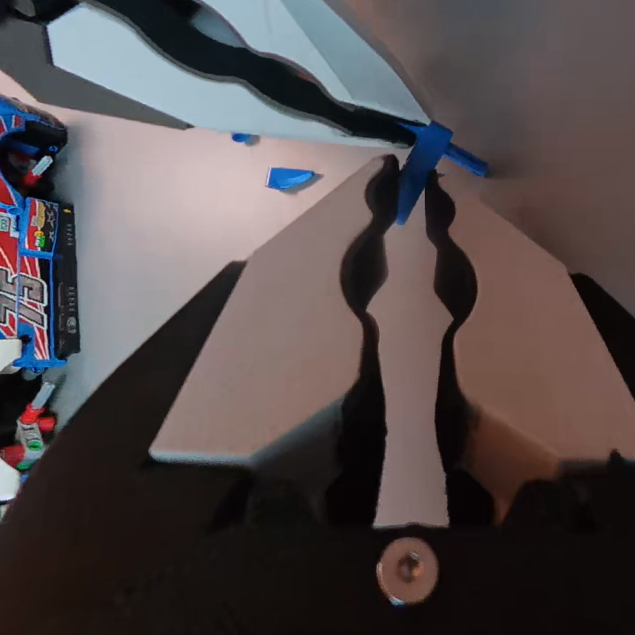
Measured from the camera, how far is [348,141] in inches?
5.50

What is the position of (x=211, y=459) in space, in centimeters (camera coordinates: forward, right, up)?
(7.2, -1.2, -1.6)

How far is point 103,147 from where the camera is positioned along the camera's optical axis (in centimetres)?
33.0

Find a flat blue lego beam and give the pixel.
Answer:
(420, 170)

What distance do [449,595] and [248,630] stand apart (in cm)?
1.8

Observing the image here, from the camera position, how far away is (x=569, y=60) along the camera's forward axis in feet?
0.434

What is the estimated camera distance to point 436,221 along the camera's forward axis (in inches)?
4.80

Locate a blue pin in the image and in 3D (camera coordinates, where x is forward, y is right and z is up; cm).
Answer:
[466, 156], at (14.4, 4.5, 4.9)

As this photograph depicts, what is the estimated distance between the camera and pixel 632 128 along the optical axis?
0.120 m

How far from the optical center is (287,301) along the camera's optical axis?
9.1 cm

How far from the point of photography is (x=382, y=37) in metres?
0.184

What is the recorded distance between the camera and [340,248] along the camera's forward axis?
100 millimetres

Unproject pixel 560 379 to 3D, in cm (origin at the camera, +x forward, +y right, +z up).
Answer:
(7.2, 3.5, -0.9)
